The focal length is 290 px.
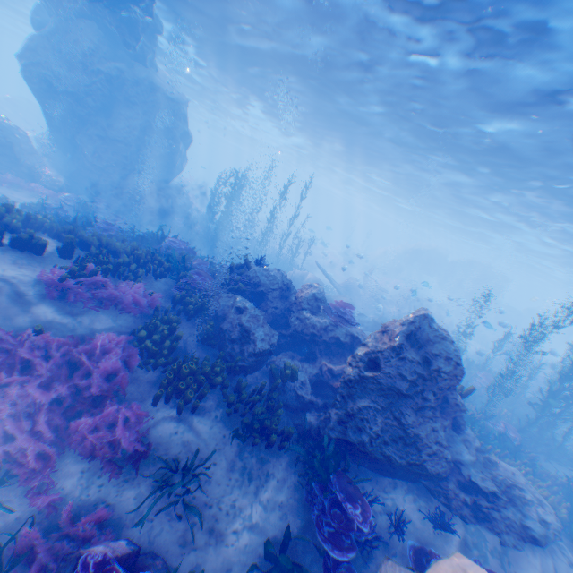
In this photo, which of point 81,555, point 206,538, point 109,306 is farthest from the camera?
point 109,306

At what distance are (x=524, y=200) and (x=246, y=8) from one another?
2073 cm

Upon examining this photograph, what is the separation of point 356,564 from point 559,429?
53.4 ft

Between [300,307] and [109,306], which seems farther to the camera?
[300,307]

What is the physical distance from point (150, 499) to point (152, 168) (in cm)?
2311

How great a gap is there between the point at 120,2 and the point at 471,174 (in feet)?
73.7

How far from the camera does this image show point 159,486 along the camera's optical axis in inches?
213

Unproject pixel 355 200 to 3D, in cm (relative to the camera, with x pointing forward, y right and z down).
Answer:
(6147, 1489, -1854)

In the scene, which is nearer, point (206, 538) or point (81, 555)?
point (81, 555)

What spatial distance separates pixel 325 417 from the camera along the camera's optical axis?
24.1 feet

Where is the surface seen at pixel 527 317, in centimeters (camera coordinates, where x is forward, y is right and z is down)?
(4344, 3658, 468)

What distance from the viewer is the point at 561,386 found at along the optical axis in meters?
12.6

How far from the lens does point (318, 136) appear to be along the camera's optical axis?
90.2 feet

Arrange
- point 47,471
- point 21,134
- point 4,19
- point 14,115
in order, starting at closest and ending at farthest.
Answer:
point 47,471 → point 21,134 → point 14,115 → point 4,19

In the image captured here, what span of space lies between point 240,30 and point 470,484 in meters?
21.1

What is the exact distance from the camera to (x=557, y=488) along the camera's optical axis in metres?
10.9

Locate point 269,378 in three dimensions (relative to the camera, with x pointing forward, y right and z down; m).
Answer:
(8.76, -0.51, 2.81)

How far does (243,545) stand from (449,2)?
14.6m

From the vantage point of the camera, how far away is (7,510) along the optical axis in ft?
15.4

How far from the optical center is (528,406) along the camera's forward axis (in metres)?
16.2

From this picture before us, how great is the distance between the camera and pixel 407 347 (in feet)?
22.4

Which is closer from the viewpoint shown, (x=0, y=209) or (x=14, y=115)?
(x=0, y=209)

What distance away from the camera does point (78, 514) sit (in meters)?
5.05
